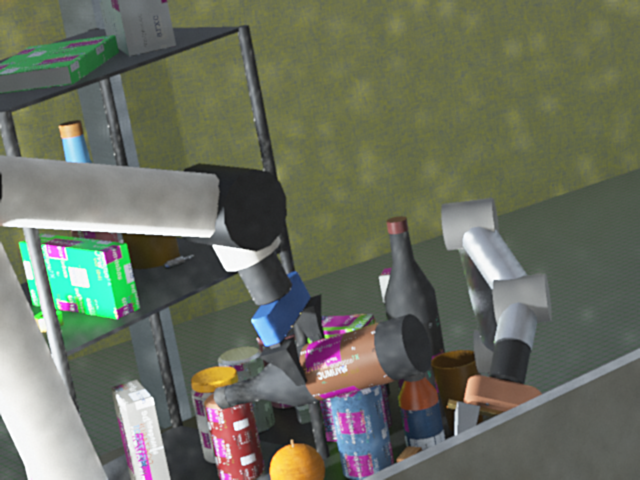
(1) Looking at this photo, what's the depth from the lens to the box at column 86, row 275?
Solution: approx. 2.40 m
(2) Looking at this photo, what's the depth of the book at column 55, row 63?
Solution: approx. 2.31 m
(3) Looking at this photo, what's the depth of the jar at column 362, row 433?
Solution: approx. 2.52 m
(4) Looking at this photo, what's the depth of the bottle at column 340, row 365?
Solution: approx. 2.33 m
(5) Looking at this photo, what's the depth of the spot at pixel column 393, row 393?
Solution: approx. 2.85 m
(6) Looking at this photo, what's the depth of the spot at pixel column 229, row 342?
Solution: approx. 5.51 m
